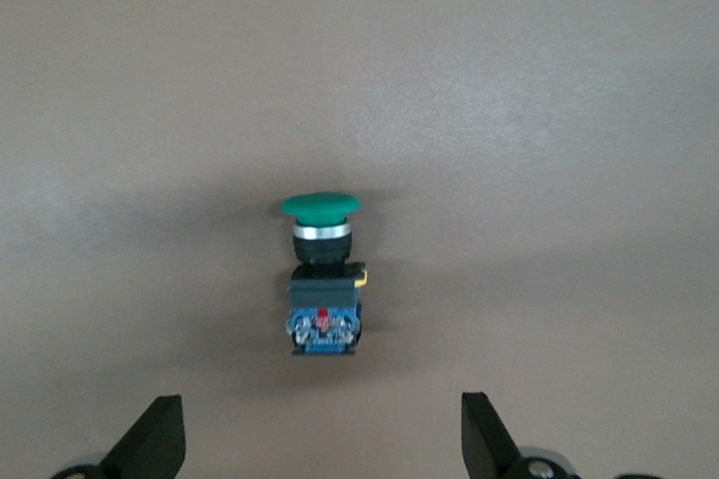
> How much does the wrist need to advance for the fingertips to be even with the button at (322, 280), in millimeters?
The button at (322, 280): 62 mm.
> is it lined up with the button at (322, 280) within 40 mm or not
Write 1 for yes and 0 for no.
1
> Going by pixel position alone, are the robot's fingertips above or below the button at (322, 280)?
The robot's fingertips appear below the button at (322, 280) in the image.
